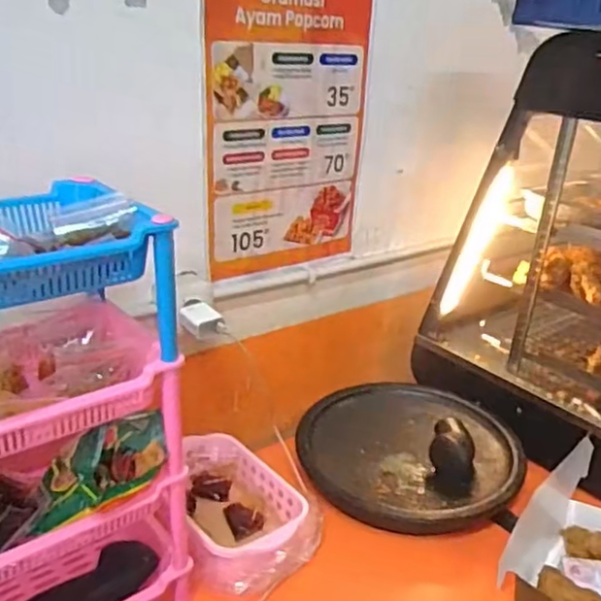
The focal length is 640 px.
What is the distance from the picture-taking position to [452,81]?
121.1cm

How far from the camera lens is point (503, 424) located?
1.032 metres

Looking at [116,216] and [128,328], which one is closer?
[116,216]

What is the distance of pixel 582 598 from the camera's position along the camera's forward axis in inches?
27.59

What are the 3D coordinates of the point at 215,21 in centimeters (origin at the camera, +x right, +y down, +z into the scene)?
(-11.3, -36.9, 88.8)

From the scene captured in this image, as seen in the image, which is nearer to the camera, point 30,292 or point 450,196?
point 30,292

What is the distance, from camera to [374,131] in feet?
3.747

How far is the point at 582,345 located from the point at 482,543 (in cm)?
44.0

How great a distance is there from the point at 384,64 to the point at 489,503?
2.407 feet

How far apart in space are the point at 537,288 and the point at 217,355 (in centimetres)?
52.1

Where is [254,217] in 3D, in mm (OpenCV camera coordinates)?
(-71, -129, 1034)

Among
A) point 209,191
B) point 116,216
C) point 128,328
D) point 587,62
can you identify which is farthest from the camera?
point 209,191

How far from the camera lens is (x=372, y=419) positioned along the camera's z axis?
1.049 metres

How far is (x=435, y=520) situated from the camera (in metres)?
0.864

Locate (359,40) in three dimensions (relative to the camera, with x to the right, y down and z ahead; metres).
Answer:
(0.096, -0.409, 1.045)

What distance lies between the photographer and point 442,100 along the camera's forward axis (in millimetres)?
1213

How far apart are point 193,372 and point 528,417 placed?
0.547 meters

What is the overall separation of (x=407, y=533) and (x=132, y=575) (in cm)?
36.9

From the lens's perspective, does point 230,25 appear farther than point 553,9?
Yes

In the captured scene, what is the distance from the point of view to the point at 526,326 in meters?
1.003

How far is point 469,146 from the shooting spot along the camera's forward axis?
4.137 feet

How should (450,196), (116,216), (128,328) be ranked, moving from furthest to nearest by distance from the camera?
1. (450,196)
2. (128,328)
3. (116,216)

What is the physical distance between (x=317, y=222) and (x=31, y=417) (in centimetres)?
66.7
